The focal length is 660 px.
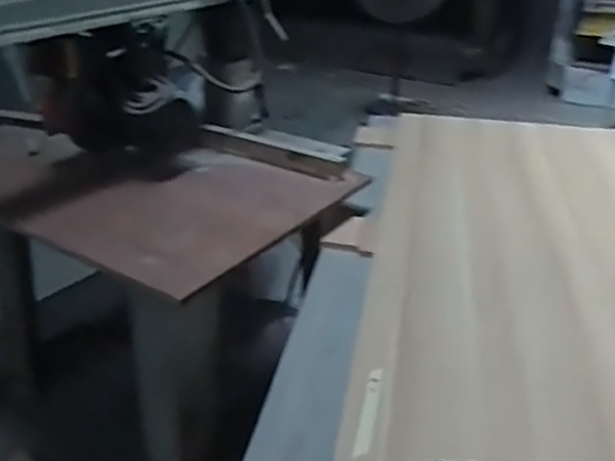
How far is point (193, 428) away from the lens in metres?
1.896

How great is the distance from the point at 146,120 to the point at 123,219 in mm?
539

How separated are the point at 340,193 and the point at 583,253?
588 millimetres

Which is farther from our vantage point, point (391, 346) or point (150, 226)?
point (150, 226)

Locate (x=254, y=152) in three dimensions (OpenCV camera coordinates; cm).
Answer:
(-15.1, -22.1, 185.1)

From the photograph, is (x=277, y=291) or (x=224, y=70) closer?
(x=224, y=70)

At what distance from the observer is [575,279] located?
1.521 meters

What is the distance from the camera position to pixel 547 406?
109.0cm

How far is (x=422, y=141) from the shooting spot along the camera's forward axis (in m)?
2.480

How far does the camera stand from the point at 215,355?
1827 mm

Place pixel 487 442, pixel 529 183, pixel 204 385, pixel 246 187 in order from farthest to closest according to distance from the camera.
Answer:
pixel 529 183, pixel 204 385, pixel 246 187, pixel 487 442

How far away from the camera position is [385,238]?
1660 millimetres

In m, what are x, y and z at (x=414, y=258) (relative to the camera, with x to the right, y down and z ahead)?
(0.240, 0.064, 1.557)

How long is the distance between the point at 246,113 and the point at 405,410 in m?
1.450

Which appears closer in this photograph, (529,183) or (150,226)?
(150,226)

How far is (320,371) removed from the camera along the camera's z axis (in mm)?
1258

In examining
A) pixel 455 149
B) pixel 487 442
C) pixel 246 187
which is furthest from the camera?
pixel 455 149

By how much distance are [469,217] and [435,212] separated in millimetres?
88

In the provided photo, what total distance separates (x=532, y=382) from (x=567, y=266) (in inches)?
20.15

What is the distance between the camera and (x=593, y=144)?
2410 millimetres

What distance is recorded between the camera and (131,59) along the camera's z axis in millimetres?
1695

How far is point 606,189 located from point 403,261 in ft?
2.684

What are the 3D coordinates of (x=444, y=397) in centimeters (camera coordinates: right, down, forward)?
(21.6, 26.9, 110.2)
